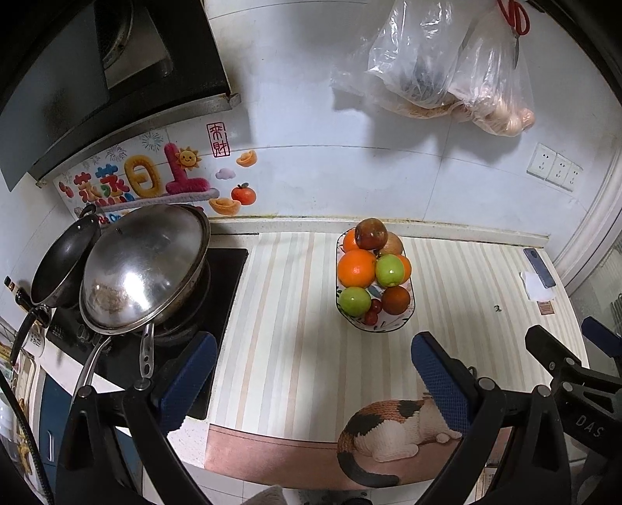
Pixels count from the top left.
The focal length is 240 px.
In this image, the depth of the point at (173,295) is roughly 31.5 cm.
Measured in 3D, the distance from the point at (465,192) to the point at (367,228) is 28.8 cm.
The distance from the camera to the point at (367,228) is 44.7 cm.
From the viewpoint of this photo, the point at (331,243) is 57.5 cm away.
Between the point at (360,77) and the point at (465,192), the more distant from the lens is the point at (465,192).
